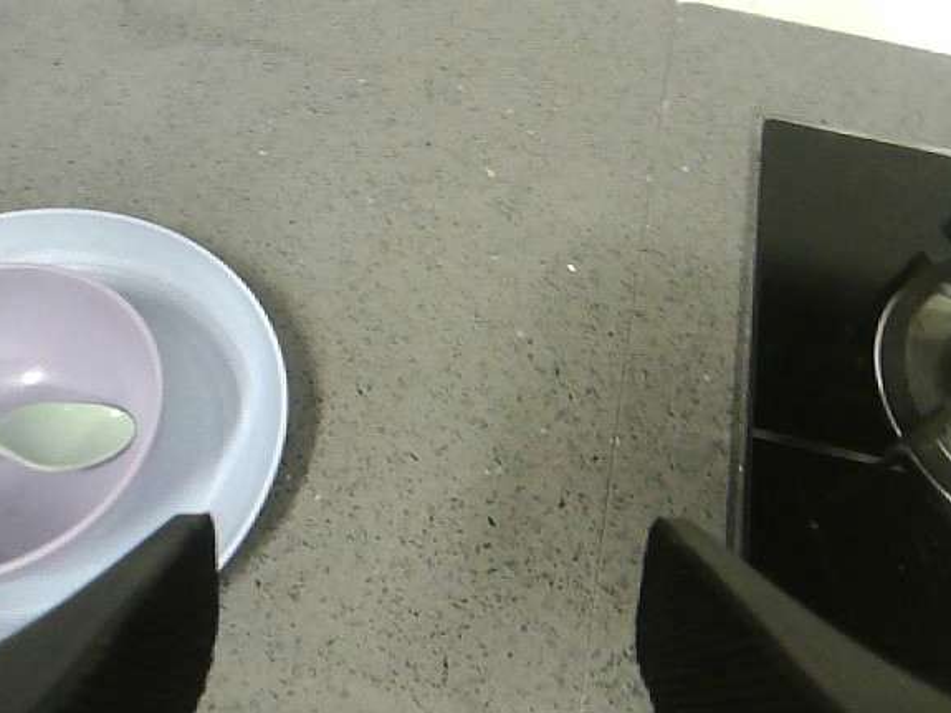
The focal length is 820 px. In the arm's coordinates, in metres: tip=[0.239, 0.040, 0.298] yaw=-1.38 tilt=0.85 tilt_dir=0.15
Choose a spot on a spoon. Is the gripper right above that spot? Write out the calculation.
Spoon: pixel (50, 437)
Spot straight below the gripper: (393, 711)
Offset right in the image ~ -0.146 m
Offset up in the image ~ 0.104 m
Image right, in the arm's axes = (cos(yaw), sin(yaw)) = (cos(-1.38), sin(-1.38)) = (0.190, -0.982)
Image up, in the arm's axes = (-sin(yaw), cos(yaw)) = (0.982, 0.190)
Move = offset right * image right + offset up * image up = -0.146 * (0.190, -0.982) + 0.104 * (0.982, 0.190) = (0.074, 0.163) m
Goal = tip + move = (0.239, 0.040) + (0.074, 0.163) = (0.313, 0.203) m
Length of the move = sqrt(0.074**2 + 0.163**2) = 0.179 m
Lined up (within 0.02 m)? 0.179 >= 0.02, so no
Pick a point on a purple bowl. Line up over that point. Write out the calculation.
Purple bowl: pixel (2, 338)
Spot straight below the gripper: (393, 711)
Offset right in the image ~ -0.175 m
Offset up in the image ~ 0.148 m
Image right, in the arm's axes = (cos(yaw), sin(yaw)) = (cos(-1.38), sin(-1.38)) = (0.190, -0.982)
Image up, in the arm's axes = (-sin(yaw), cos(yaw)) = (0.982, 0.190)
Move = offset right * image right + offset up * image up = -0.175 * (0.190, -0.982) + 0.148 * (0.982, 0.190) = (0.112, 0.200) m
Goal = tip + move = (0.239, 0.040) + (0.112, 0.200) = (0.351, 0.240) m
Length of the move = sqrt(0.112**2 + 0.200**2) = 0.229 m
Lined up to begin with (within 0.02 m)? 0.229 >= 0.02, so no
